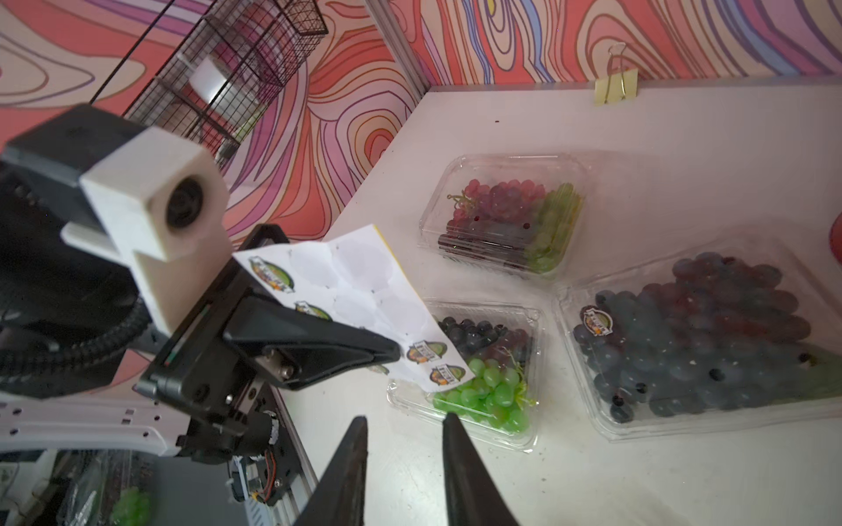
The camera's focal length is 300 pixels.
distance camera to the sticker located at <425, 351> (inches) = 5.7
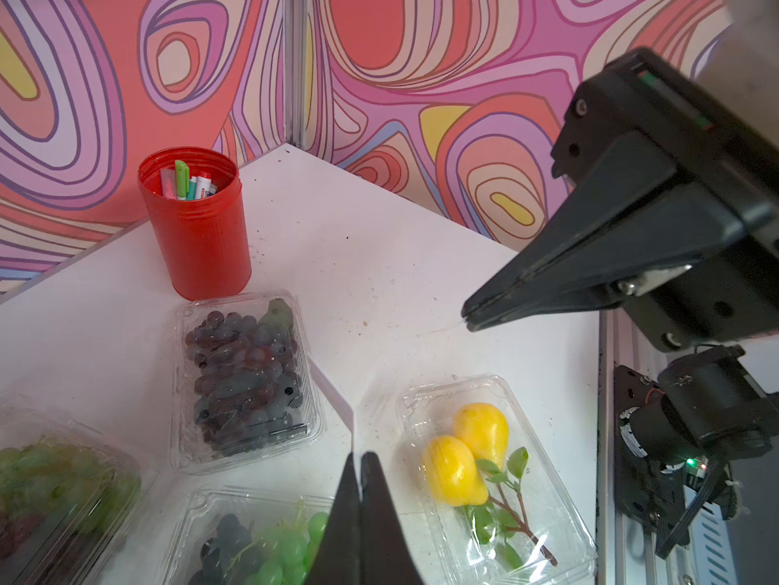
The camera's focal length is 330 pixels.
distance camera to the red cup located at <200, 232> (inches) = 14.7
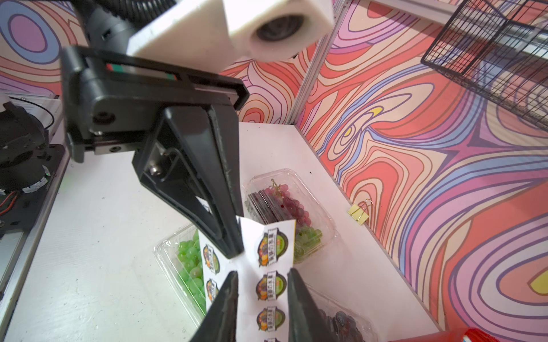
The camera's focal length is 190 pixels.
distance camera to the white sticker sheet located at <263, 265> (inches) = 4.2
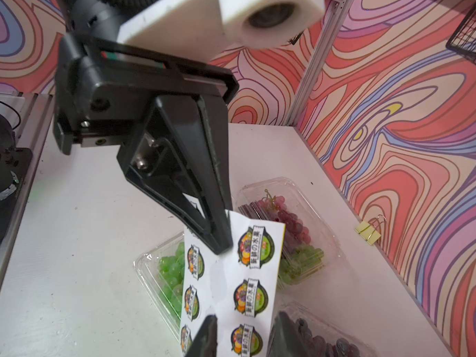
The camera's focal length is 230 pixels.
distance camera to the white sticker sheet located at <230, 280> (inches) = 5.2
